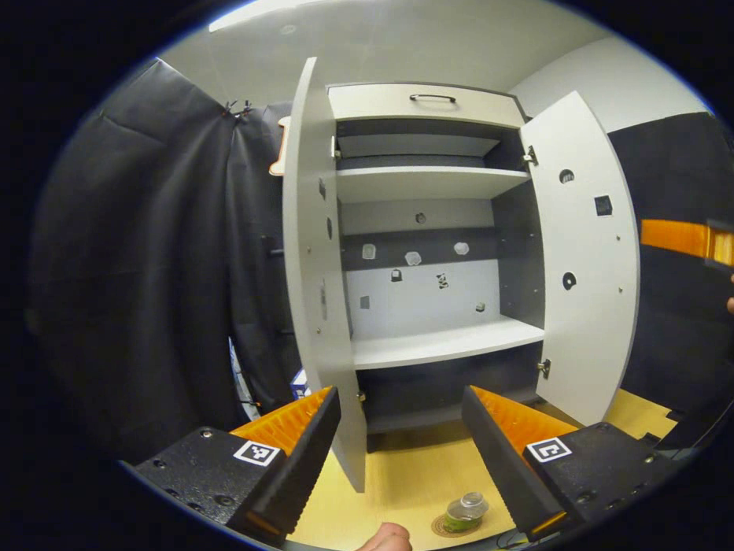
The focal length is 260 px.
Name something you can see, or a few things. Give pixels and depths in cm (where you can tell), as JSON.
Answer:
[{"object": "pale wooden table", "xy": [408, 474]}, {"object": "shelves", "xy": [440, 340], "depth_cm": 60.1}, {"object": "coaster", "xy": [438, 525]}, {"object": "cabinet", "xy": [424, 230], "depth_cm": 74.7}, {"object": "person", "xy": [385, 541]}]

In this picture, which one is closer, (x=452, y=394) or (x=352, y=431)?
(x=352, y=431)

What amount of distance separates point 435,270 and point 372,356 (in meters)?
0.37

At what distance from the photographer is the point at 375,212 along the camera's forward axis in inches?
29.43

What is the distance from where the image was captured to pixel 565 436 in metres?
0.05

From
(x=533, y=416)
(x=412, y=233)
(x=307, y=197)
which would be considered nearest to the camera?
(x=533, y=416)

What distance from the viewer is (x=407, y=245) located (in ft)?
2.46

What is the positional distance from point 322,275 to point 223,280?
61.0 centimetres

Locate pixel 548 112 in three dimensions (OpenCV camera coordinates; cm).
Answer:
(36.6, -40.4, 31.6)

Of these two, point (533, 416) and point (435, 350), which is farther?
point (435, 350)

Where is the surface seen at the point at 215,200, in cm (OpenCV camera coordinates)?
(-52.6, -28.9, 71.7)

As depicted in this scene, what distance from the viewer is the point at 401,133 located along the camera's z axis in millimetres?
549

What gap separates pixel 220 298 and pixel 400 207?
0.67 metres

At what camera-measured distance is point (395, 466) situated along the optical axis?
456 millimetres

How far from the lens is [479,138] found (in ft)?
1.83

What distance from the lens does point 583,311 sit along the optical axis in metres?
0.34

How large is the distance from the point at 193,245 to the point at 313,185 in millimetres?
560

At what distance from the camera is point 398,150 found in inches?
26.92
